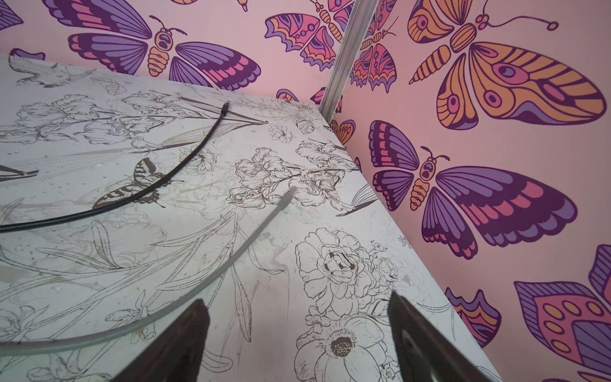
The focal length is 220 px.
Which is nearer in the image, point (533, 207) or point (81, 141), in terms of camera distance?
point (533, 207)

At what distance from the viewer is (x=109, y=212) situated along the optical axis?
0.753ft

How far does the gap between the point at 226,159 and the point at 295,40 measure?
329mm

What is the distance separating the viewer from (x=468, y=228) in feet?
1.045

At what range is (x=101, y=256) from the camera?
0.658ft

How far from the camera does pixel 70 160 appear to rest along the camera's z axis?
0.836ft

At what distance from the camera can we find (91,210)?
219 mm

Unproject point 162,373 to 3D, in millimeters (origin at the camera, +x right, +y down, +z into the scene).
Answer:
(-42, 50, 64)

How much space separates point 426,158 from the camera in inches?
14.66

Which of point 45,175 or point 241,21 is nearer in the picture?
point 45,175

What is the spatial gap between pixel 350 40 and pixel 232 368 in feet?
1.948

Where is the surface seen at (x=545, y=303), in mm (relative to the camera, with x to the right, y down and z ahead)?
(262, 115, 253)

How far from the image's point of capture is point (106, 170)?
0.262m

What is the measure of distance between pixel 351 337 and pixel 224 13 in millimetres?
545

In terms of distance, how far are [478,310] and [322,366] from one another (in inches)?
9.68

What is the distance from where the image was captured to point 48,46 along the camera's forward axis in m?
0.365

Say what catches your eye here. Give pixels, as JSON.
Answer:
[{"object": "grey cable", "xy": [229, 262]}]
